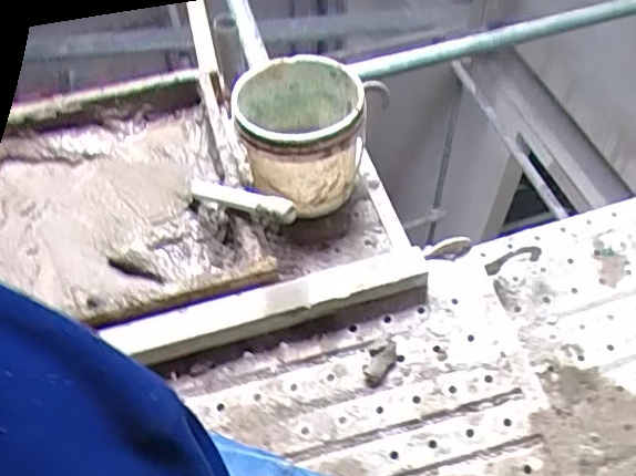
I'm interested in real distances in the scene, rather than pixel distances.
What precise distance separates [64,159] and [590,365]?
2.964 feet

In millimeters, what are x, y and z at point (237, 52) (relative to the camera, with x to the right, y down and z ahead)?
(-161, -372, 1290)

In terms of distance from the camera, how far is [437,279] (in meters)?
0.941

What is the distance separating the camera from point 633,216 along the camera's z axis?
1105 mm

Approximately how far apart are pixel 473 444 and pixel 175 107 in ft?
2.386

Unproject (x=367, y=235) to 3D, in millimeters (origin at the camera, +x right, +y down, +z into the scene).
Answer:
(81, -5, 1050)

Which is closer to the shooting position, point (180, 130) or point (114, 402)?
point (114, 402)

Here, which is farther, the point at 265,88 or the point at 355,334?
the point at 265,88

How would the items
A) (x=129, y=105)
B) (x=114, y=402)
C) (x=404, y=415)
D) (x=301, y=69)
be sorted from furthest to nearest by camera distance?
1. (x=129, y=105)
2. (x=301, y=69)
3. (x=404, y=415)
4. (x=114, y=402)

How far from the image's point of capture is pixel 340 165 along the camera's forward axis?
38.25 inches

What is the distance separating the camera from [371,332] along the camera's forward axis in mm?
887

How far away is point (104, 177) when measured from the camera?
3.532 ft

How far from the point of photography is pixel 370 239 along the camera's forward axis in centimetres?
104.6

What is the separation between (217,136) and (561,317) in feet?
1.989

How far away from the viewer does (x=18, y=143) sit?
1.095 m

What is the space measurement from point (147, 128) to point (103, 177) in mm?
124

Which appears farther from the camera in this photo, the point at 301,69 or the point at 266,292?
the point at 301,69

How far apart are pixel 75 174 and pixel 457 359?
696 mm

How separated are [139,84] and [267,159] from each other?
12.51 inches

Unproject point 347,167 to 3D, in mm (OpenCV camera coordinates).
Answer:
(46, -109, 998)

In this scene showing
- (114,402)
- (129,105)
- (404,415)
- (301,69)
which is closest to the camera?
(114,402)

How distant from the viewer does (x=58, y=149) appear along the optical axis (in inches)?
43.41

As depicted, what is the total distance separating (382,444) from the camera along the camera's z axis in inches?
31.88
